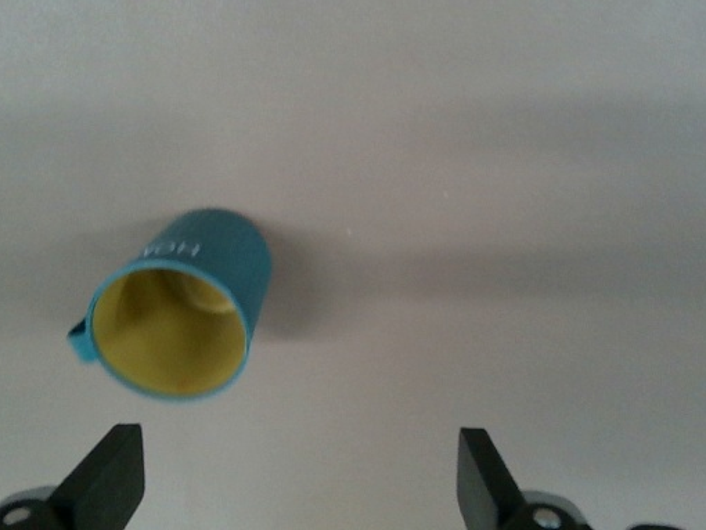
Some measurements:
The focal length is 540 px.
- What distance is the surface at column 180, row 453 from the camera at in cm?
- 42.4 centimetres.
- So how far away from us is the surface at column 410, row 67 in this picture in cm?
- 30.3 centimetres.
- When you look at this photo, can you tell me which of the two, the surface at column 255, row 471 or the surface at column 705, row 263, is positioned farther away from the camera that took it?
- The surface at column 255, row 471.
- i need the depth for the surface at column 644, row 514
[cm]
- 43.8 centimetres.
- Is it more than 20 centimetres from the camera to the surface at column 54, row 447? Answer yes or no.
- Yes.
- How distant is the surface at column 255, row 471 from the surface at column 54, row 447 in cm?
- 16.1 centimetres.
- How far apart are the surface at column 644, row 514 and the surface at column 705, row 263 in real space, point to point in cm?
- 21.9 centimetres.
